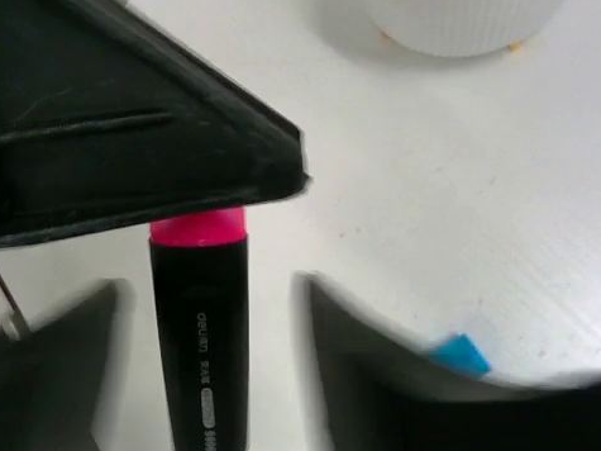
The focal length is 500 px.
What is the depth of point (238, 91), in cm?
11.6
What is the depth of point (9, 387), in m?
0.10
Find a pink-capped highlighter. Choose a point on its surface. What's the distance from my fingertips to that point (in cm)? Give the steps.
Where the fingertips would meet: at (211, 287), depth ≈ 14.9 cm
Pink-capped highlighter: at (199, 260), depth ≈ 13.1 cm
Forward = object depth − fingertip depth = 13.1 − 14.9 = -1.8 cm
Right of the fingertips ≈ -0.3 cm
Down from the fingertips ≈ -0.9 cm
Total distance = √(forward² + right² + down²) = √((-1.8)² + (-0.3)² + (-0.9)²) = 2.0 cm
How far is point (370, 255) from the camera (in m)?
0.34
